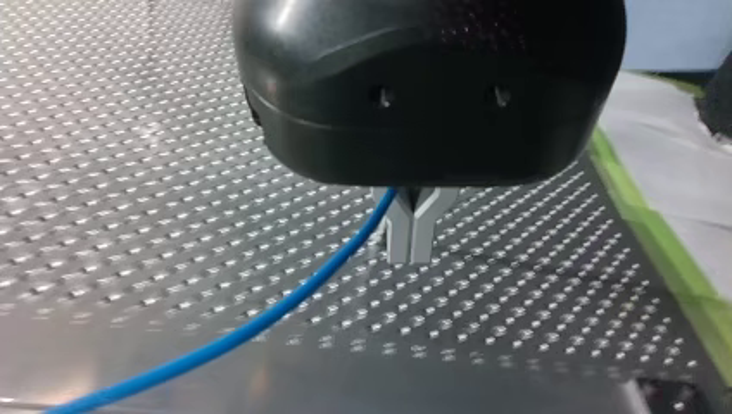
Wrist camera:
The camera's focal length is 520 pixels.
At what distance from the camera does point column 104, row 302 appear in inches? Number only.
=> 12.1
Find the depth of point column 197, row 321. Use inches. Number only.
=> 12.3
Find the distance between point column 19, row 282 and the camera. Use inches. Number only.
=> 12.0
Looking at this photo, what's the depth of point column 373, row 268 in inches? Number only.
=> 15.0
I'd like the distance from the camera to point column 712, row 154. Use inches. Number only.
=> 28.6
What distance is there between point column 373, row 268 and point column 667, row 356 in inches? Number only.
=> 8.8
Work out how far point column 68, row 370 is from the camera's viewpoint. Use inches. Number only.
=> 10.7
